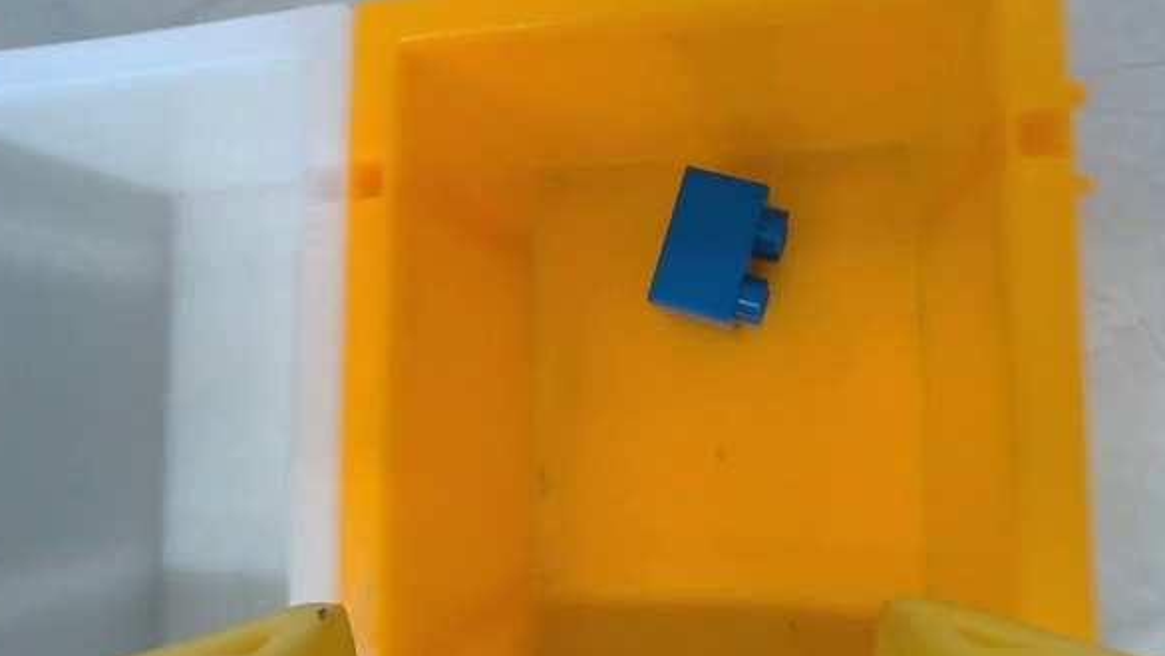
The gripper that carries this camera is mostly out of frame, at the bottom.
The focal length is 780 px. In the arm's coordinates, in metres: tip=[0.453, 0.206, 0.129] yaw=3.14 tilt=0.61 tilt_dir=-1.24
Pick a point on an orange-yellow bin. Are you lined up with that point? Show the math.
Orange-yellow bin: pixel (633, 523)
Spot straight below the gripper: (705, 532)
Offset right in the picture ≈ -0.018 m
Offset up in the picture ≈ 0.002 m
Picture right, in the arm's axes = (cos(yaw), sin(yaw)) = (cos(3.14), sin(3.14)) = (-1.000, 0.002)
Picture up, in the arm's axes = (-sin(yaw), cos(yaw)) = (-0.002, -1.000)
Move = offset right × picture right + offset up × picture up = -0.018 × (-1.000, 0.002) + 0.002 × (-0.002, -1.000) = (0.018, -0.002) m
Goal = tip + move = (0.453, 0.206) + (0.018, -0.002) = (0.471, 0.204) m
Distance to move = √(0.018² + (-0.002)²) = 0.018 m
Lined up (within 0.02 m)? 0.018 < 0.02, so yes
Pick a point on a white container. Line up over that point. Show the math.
White container: pixel (160, 171)
Spot straight below the gripper: (705, 532)
Offset right in the picture ≈ -0.150 m
Offset up in the picture ≈ 0.101 m
Picture right, in the arm's axes = (cos(yaw), sin(yaw)) = (cos(3.14), sin(3.14)) = (-1.000, 0.002)
Picture up, in the arm's axes = (-sin(yaw), cos(yaw)) = (-0.002, -1.000)
Move = offset right × picture right + offset up × picture up = -0.150 × (-1.000, 0.002) + 0.101 × (-0.002, -1.000) = (0.150, -0.101) m
Goal = tip + move = (0.453, 0.206) + (0.150, -0.101) = (0.603, 0.105) m
Distance to move = √(0.150² + (-0.101)²) = 0.181 m
Lined up to begin with (within 0.02 m)? 0.181 ≥ 0.02, so no
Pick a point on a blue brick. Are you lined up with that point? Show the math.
Blue brick: pixel (724, 225)
Spot straight below the gripper: (705, 532)
Offset right in the picture ≈ 0.010 m
Offset up in the picture ≈ 0.070 m
Picture right, in the arm's axes = (cos(yaw), sin(yaw)) = (cos(3.14), sin(3.14)) = (-1.000, 0.002)
Picture up, in the arm's axes = (-sin(yaw), cos(yaw)) = (-0.002, -1.000)
Move = offset right × picture right + offset up × picture up = 0.010 × (-1.000, 0.002) + 0.070 × (-0.002, -1.000) = (-0.010, -0.070) m
Goal = tip + move = (0.453, 0.206) + (-0.010, -0.070) = (0.443, 0.136) m
Distance to move = √((-0.010)² + (-0.070)²) = 0.071 m
Lined up (within 0.02 m)? 0.071 ≥ 0.02, so no
